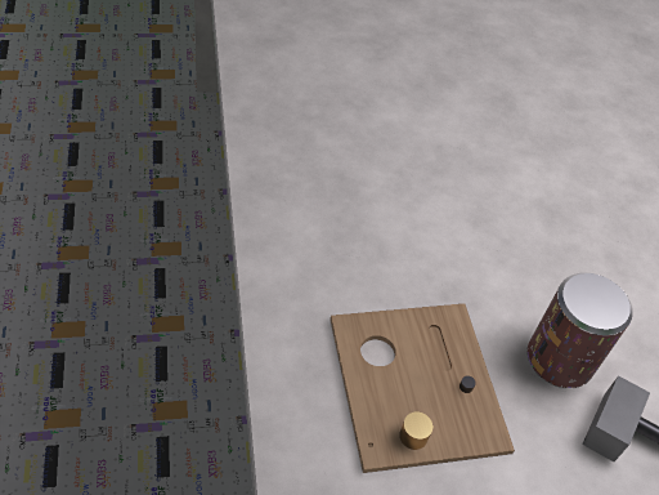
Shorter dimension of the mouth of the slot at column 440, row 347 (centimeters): 1.3
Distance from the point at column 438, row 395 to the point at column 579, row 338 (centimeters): 15.0
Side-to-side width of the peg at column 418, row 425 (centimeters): 2.8
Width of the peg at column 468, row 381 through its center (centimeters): 1.5
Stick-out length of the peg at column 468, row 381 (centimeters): 1.0
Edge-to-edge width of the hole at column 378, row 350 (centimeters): 3.7
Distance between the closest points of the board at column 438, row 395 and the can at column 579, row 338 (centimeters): 5.0
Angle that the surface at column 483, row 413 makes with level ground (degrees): 0
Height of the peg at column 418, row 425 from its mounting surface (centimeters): 2.4
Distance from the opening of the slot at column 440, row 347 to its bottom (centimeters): 0.4
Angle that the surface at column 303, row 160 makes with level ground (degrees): 0
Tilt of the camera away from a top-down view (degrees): 39
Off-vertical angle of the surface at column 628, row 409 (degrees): 90
